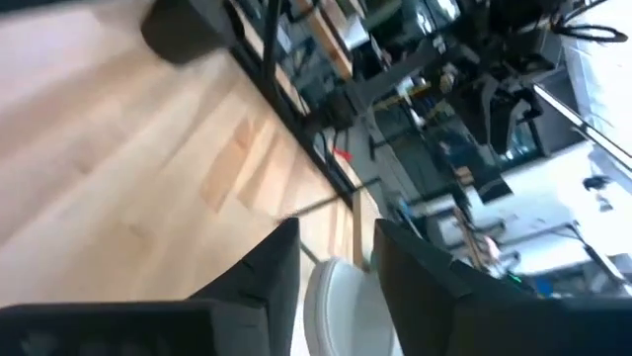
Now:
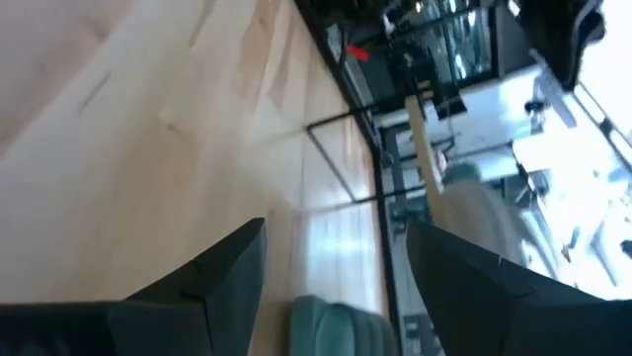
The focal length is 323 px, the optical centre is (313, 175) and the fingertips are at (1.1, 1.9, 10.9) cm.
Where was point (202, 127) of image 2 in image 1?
[162, 225]
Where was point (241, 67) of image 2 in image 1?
[210, 178]
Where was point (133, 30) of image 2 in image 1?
[112, 165]
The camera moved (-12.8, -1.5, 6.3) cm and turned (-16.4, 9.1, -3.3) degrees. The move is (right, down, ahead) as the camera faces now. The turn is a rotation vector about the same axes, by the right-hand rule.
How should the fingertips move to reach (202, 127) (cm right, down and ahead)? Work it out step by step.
Same point in image 1: (162, 225)
Lens distortion: small
Corrected for the turn = (162, 225) rotated by (16.4, -9.1, 3.3) degrees = (93, 121)
Parallax in x = 93 - 202 = -109 px
Pixels from centre = 93 - 313 = -220 px
Depth = (focal length * move right - pixels from centre * move ahead) / parallax = (323 * (-12.8) - (-220) * 6.3) / (-109) = (-4134.4 - (-1386)) / (-109) = -2748.4 / (-109) = 25.2 cm
Right of the camera = (x - centre x) * depth / focal length = (202 - 313) * 25.2 / 323 = -8.7 cm
Down from the camera = (y - centre y) * depth / focal length = (127 - 175) * 25.2 / 323 = -3.7 cm
Offset = (right, down, depth) - fingertips = (-8.7, -3.7, 25.2) - (1.1, 1.9, 10.9) = (-9.8, -5.6, 14.3) cm
Between the fingers? no
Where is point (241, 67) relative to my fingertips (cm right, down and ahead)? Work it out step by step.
Same point in image 1: (210, 178)
Lens distortion: small
Corrected for the turn = (210, 178) rotated by (16.4, -9.1, 3.3) degrees = (146, 72)
Parallax in x = 146 - 241 = -95 px
Pixels from centre = 146 - 313 = -167 px
Depth = (focal length * move right - pixels from centre * move ahead) / parallax = (323 * (-12.8) - (-167) * 6.3) / (-95) = (-4134.4 - (-1052.1)) / (-95) = -3082.3 / (-95) = 32.4 cm
Right of the camera = (x - centre x) * depth / focal length = (241 - 313) * 32.4 / 323 = -7.2 cm
Down from the camera = (y - centre y) * depth / focal length = (67 - 175) * 32.4 / 323 = -10.8 cm
Offset = (right, down, depth) - fingertips = (-7.2, -10.8, 32.4) - (1.1, 1.9, 10.9) = (-8.3, -12.7, 21.5) cm
Between the fingers? no
